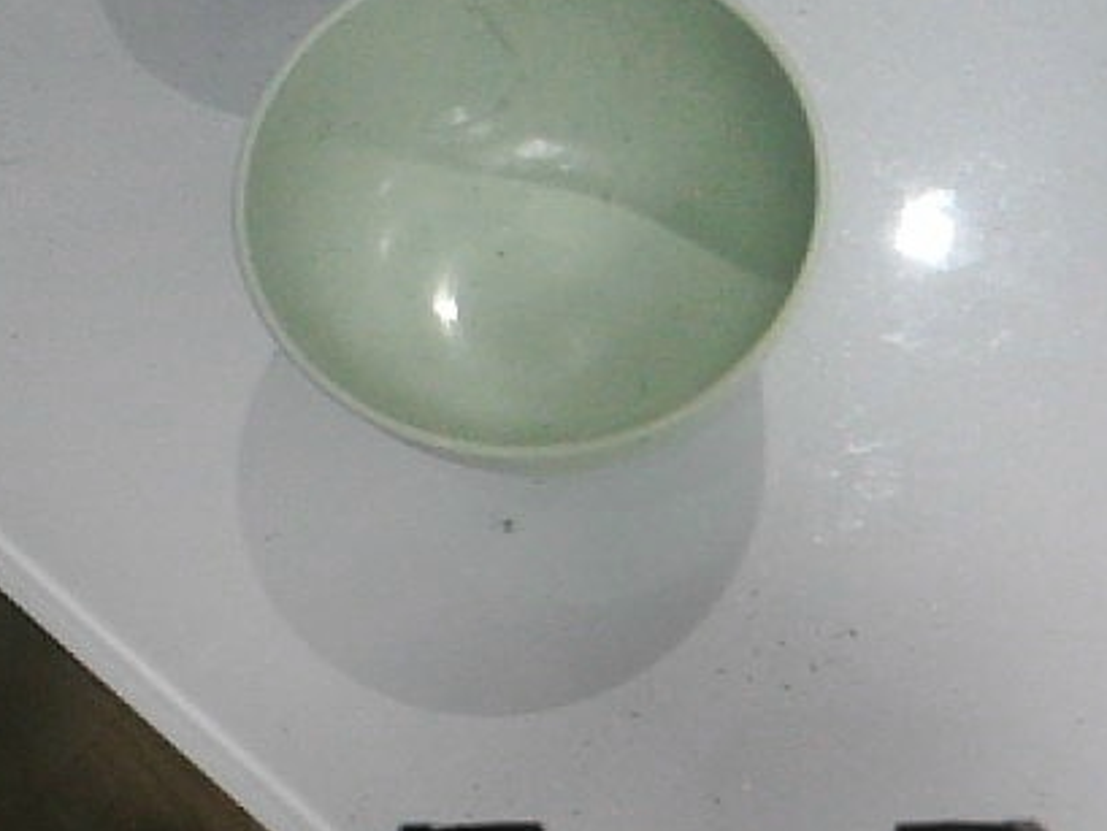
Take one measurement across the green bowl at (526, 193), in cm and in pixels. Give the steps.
Actual span ≈ 13.0 cm
Edges: (236, 207), (816, 207)
Span in the image = 816 − 236 = 580 px
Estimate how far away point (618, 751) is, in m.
0.324
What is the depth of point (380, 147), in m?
0.340
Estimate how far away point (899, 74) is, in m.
0.382
